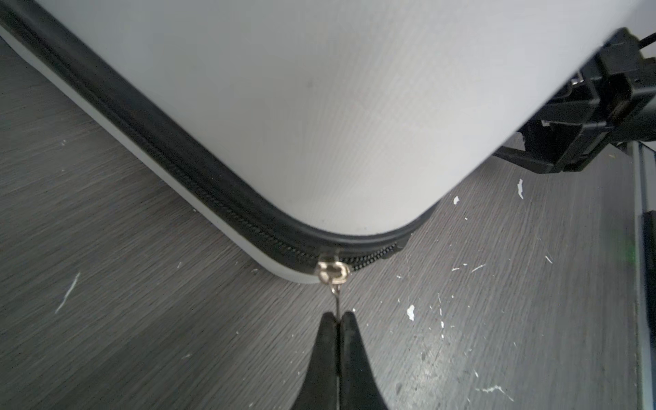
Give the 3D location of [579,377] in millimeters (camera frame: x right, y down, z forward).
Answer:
(212, 146, 198)

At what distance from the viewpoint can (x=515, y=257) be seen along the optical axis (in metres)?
0.246

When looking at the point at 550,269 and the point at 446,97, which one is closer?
the point at 446,97

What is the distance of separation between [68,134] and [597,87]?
42.9 cm

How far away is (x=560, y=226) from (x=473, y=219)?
0.428 ft

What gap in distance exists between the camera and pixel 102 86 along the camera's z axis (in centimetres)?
8.9

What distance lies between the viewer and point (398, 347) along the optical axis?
17.6 centimetres

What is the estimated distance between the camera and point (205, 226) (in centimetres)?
18.7

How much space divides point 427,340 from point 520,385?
81mm

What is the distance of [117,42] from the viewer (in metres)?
0.078

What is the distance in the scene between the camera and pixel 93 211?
173 mm

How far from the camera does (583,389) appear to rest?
19.4cm

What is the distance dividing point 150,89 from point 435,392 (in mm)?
234

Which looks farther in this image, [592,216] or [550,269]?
[592,216]

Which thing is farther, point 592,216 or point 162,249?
point 592,216

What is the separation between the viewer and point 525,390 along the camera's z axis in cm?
18.3

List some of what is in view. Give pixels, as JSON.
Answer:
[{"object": "metal slider", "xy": [331, 272]}]

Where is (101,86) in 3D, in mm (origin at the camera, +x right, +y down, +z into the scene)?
(-91, -40, 89)
